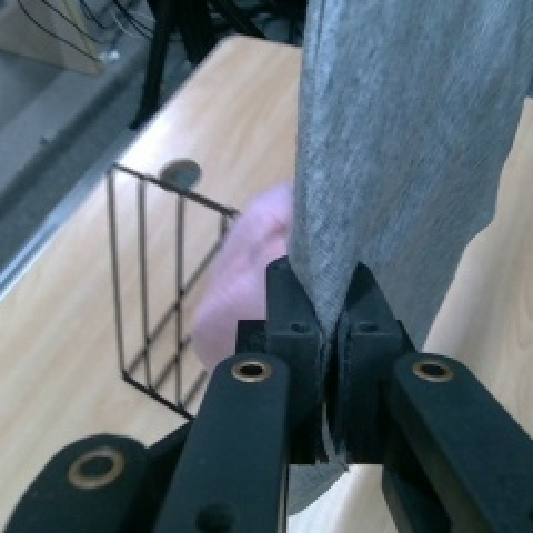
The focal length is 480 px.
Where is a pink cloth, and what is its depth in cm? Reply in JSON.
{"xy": [234, 303], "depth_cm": 25.8}
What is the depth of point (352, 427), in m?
0.085
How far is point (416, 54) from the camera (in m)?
0.092
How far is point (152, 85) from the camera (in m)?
1.444
